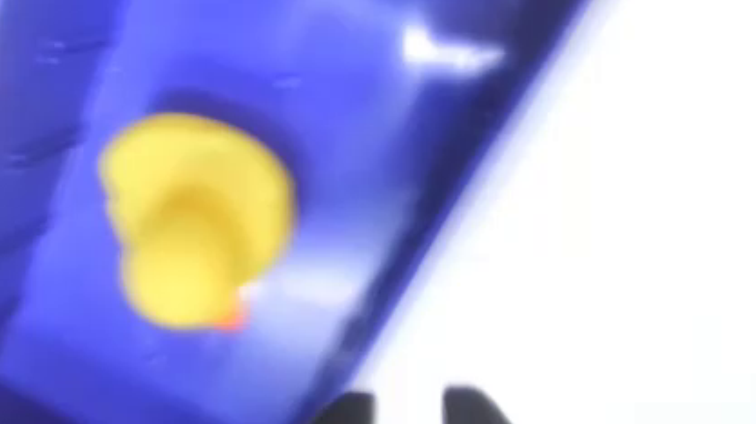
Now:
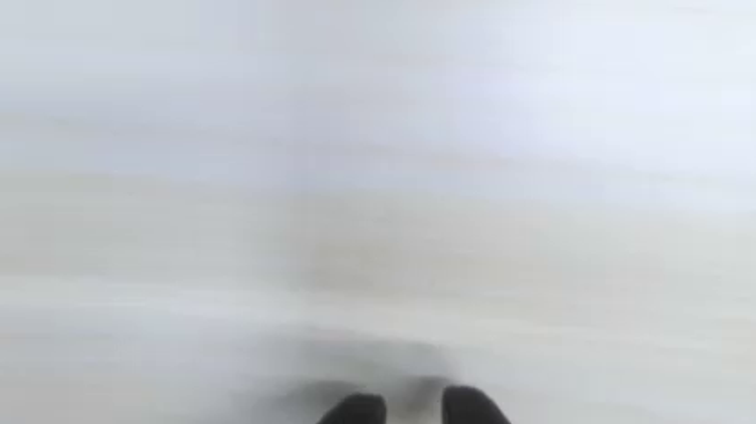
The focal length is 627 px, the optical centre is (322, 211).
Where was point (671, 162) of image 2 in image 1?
out of view
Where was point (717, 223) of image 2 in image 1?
out of view
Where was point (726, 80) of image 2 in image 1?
out of view
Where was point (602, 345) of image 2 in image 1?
out of view
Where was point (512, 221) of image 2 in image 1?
out of view
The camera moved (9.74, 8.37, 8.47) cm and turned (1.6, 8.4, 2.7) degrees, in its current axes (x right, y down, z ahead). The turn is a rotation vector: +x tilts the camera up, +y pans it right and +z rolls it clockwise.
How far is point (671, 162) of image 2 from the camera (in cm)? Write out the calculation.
Match in image 1: out of view, so can't triangulate
Depth by eye ≈ 11.7 cm
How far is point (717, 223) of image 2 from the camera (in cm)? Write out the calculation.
Match in image 1: out of view, so can't triangulate
Depth by eye ≈ 11.7 cm
